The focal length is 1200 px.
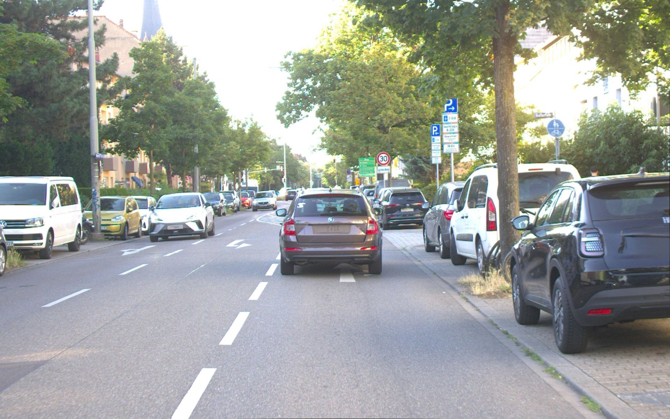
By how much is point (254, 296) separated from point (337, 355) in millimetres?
5806

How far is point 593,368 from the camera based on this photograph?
9.79 m

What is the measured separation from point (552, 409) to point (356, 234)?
1094 centimetres

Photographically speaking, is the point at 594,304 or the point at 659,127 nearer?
the point at 594,304

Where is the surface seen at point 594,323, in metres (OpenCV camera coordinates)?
(2.16, 0.97, 9.85)

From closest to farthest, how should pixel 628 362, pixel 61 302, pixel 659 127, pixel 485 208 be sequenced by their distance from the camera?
1. pixel 628 362
2. pixel 61 302
3. pixel 485 208
4. pixel 659 127

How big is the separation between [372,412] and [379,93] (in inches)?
1783

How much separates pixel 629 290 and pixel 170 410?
13.0ft

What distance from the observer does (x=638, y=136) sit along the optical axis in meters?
42.4

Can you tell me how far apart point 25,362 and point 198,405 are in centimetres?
278

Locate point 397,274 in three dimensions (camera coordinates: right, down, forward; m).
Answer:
(1.11, 1.18, 20.35)

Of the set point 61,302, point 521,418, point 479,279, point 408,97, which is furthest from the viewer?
point 408,97

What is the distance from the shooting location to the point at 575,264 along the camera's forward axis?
10.2m

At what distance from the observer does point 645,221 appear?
996 cm

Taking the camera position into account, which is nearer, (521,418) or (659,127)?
(521,418)

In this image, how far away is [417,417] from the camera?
8012 millimetres

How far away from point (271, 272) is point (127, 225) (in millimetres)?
19369

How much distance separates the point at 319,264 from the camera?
1945 centimetres

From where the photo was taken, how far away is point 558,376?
381 inches

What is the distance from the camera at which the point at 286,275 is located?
20197 mm

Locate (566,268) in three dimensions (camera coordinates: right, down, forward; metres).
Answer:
(2.02, 0.54, 10.31)

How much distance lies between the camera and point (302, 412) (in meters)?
8.08

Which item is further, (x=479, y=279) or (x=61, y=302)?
(x=479, y=279)
